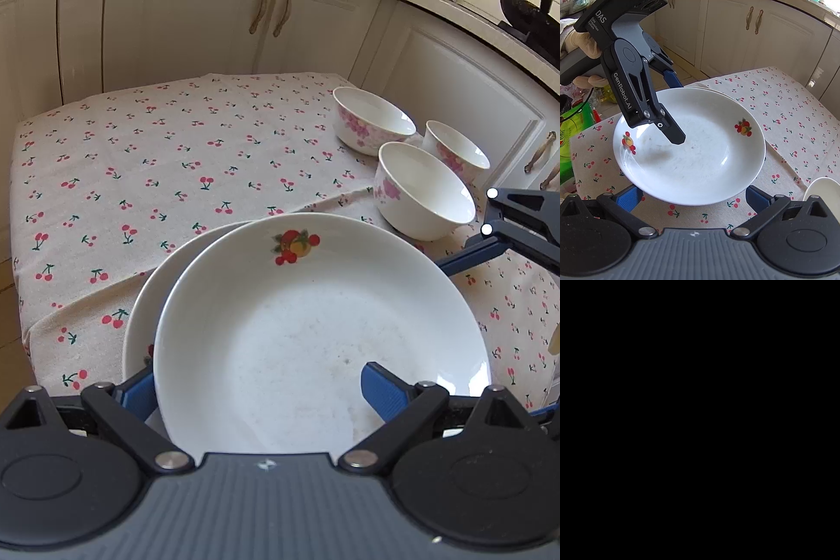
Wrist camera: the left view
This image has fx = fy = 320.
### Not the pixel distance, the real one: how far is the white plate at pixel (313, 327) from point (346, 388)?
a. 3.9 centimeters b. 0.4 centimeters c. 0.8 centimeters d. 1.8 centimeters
a

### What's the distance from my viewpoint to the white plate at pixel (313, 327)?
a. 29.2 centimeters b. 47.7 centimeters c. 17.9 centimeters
c

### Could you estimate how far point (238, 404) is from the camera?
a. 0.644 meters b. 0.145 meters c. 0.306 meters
b

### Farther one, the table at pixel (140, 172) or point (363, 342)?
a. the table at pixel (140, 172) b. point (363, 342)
a

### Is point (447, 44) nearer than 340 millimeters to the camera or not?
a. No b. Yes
a

